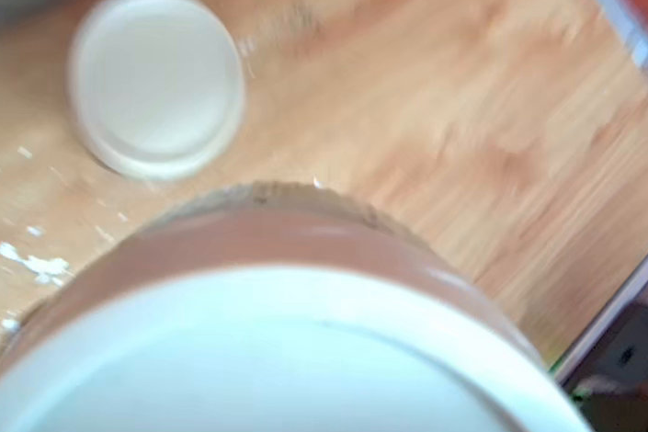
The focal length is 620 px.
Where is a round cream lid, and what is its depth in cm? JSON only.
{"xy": [157, 88], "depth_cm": 28.5}
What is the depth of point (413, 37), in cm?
43.4
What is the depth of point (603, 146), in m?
0.469
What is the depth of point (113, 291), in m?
0.061
